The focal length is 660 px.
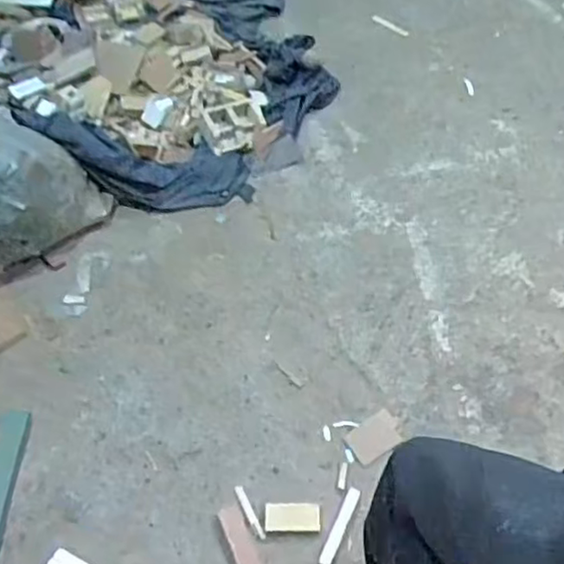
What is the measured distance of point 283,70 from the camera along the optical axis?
6.081ft

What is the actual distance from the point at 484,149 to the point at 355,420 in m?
0.872

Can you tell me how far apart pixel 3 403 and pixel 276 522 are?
1.967 ft

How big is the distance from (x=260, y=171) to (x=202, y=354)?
1.682 ft

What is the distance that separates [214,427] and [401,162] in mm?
854

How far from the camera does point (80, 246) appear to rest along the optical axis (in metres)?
1.543

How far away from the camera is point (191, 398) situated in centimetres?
138.4

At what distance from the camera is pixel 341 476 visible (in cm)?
129.2

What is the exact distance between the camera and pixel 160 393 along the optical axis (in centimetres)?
139.2

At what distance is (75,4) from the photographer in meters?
1.900

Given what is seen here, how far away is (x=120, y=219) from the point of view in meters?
1.580

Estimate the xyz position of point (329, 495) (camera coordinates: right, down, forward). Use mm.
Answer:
(91, 406, 1272)

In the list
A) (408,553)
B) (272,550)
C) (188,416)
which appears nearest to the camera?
(408,553)

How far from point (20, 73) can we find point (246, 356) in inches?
39.05

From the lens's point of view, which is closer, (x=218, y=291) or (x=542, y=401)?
(x=542, y=401)

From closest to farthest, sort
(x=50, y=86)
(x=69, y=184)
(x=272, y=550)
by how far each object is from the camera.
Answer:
(x=272, y=550)
(x=69, y=184)
(x=50, y=86)

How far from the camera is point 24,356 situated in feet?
4.704

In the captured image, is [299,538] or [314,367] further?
[314,367]

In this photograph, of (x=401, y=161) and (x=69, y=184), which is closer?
(x=69, y=184)

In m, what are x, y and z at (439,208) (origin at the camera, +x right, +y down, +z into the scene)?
(0.400, -0.185, 1.650)

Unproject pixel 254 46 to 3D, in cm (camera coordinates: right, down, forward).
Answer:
(-7.8, -67.8, 187.3)

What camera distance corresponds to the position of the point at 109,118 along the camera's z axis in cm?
169.1

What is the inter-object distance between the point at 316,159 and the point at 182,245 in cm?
43.0
